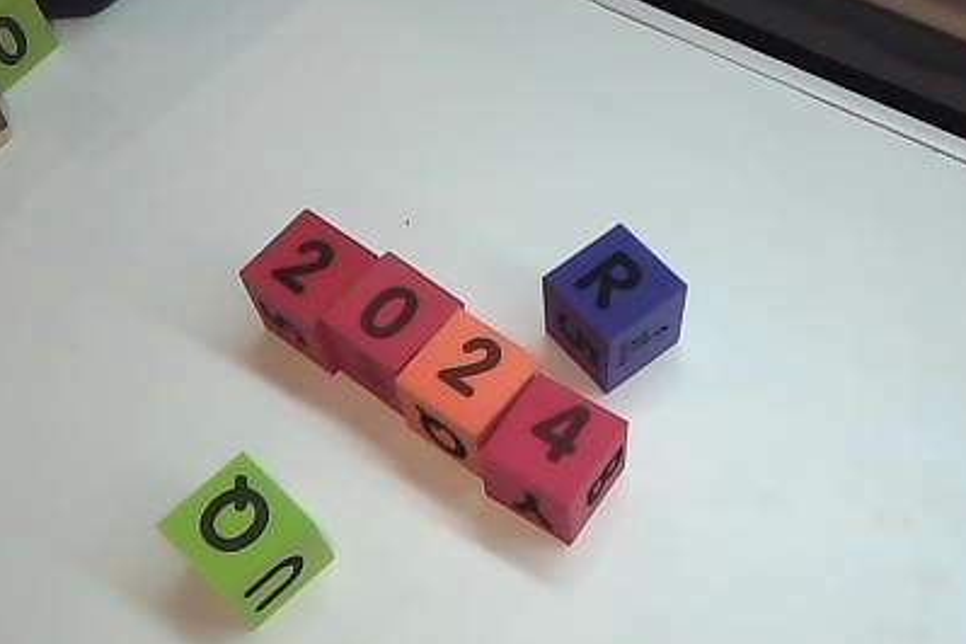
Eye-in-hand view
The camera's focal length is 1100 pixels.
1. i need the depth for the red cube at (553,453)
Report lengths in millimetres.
It's roughly 498 mm from the lens.
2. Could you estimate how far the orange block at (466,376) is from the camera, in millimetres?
About 517 mm.
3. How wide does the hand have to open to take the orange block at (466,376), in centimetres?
My estimate is 5.0 cm.
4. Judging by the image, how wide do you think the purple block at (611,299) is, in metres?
That'd be about 0.067 m.
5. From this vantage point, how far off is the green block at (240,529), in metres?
Looks like 0.491 m.
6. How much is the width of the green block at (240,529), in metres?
Looks like 0.064 m.
